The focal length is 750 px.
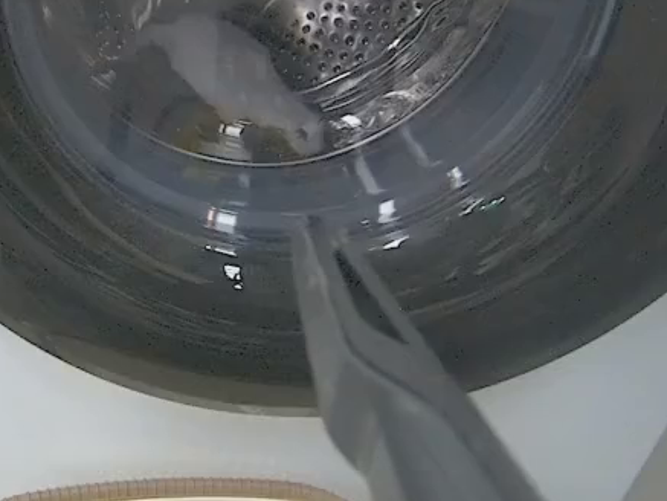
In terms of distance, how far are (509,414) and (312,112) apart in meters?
0.250

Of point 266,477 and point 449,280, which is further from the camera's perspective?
point 266,477

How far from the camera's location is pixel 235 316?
0.423 meters

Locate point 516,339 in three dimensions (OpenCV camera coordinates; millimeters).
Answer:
(97, 49, 447)

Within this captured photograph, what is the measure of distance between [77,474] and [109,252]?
0.221m

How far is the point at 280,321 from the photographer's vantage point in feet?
1.399

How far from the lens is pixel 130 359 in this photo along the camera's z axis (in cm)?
42.5

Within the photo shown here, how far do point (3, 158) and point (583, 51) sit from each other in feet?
0.998

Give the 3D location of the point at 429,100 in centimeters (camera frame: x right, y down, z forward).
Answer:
(5.4, -8.7, 44.9)

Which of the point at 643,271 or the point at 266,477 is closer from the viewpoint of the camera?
the point at 643,271

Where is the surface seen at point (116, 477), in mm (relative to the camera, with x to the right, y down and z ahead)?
(-159, 169, 541)

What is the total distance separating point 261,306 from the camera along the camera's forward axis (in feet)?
1.396

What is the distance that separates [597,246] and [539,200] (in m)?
0.036

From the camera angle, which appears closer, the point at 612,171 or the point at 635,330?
the point at 612,171

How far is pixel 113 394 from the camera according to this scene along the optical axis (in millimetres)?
498

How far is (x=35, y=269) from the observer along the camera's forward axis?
39.1cm

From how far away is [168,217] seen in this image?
43.4 centimetres

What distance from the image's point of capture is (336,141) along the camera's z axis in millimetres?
460

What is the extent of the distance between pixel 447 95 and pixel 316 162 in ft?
0.277

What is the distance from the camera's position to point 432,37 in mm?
433

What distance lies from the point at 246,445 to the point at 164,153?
22.3 centimetres
